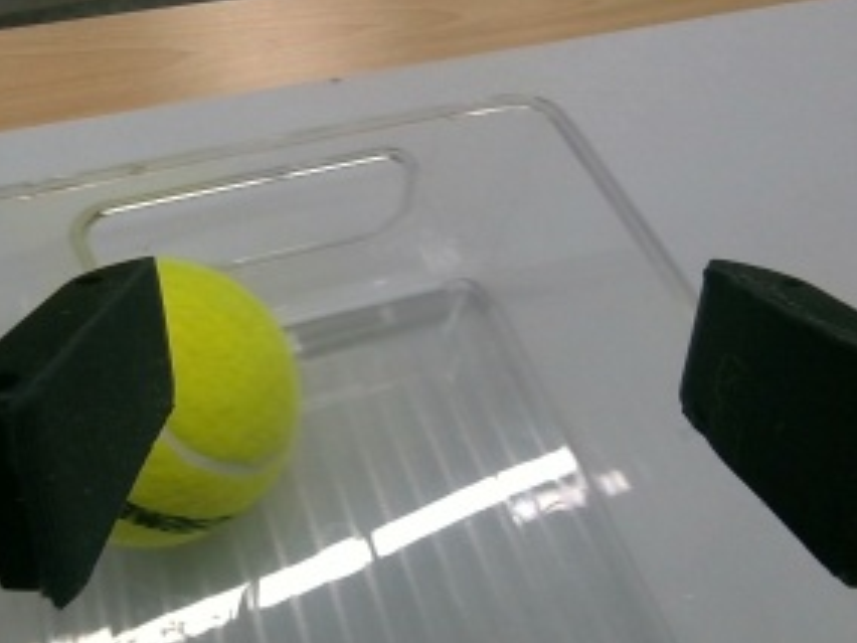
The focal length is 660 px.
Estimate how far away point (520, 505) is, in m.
0.186
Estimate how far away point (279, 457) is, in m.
0.149
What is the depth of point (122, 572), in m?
0.167
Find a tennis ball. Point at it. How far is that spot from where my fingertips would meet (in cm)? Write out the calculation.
Where the fingertips would meet: pixel (415, 325), depth: about 10.8 cm
Tennis ball: pixel (215, 466), depth: about 13.4 cm
Ahead = object depth - fingertip depth = 13.4 - 10.8 = 2.6 cm
Right of the fingertips: about -4.0 cm
Down from the fingertips: about 2.8 cm
Straight-line distance = sqrt(ahead^2 + right^2 + down^2) = sqrt(2.6^2 + (-4.0)^2 + 2.8^2) = 5.5 cm
